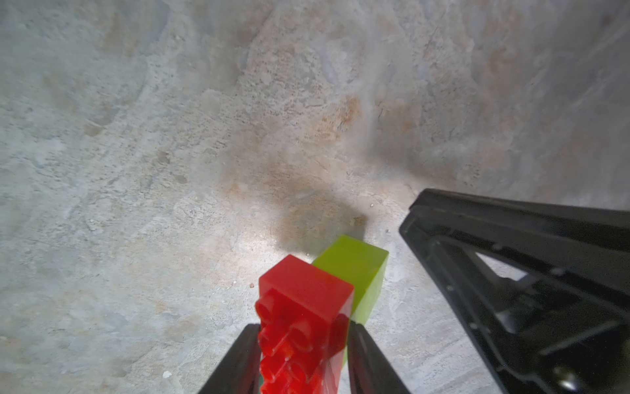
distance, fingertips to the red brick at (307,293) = 2.6 cm
